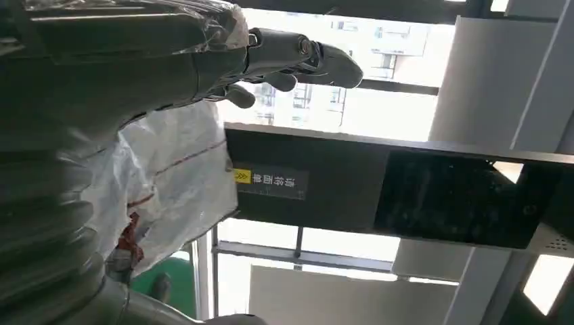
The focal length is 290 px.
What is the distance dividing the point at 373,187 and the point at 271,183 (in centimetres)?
15.5

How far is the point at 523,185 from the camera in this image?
399 mm

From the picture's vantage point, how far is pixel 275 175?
446mm

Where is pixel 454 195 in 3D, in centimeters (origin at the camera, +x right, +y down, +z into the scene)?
(23.6, 4.6, 41.7)

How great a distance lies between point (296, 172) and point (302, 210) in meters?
0.064

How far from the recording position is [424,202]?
1.402 feet

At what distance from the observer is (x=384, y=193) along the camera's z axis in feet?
1.415

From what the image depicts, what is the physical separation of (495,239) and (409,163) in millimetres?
179

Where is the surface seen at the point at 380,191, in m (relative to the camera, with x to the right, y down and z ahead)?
(0.133, 0.042, 0.431)

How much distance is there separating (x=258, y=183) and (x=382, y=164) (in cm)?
18.8

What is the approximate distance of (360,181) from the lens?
1.412ft

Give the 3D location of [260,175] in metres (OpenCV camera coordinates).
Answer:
(-0.047, 0.019, 0.450)

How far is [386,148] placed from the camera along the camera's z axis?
1.345 ft

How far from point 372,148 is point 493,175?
0.171 m

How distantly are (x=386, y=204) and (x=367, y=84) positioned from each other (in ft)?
7.368

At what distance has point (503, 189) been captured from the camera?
40.5 centimetres

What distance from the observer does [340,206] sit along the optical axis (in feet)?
1.471

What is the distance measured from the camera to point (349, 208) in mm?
447
